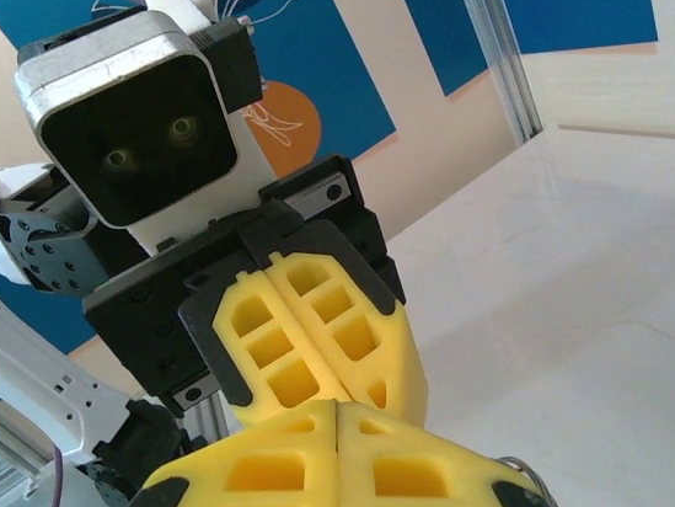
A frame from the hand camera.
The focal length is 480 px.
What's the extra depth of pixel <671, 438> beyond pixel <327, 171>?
18.3 cm
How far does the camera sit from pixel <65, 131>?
10.6 cm
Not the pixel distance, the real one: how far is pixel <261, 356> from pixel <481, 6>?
84.0 cm
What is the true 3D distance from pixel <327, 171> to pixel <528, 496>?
13.3 cm
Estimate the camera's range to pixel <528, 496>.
6.1 cm
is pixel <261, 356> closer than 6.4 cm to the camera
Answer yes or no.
No
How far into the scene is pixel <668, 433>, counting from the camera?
36.3 cm
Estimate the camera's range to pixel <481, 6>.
79.7 cm
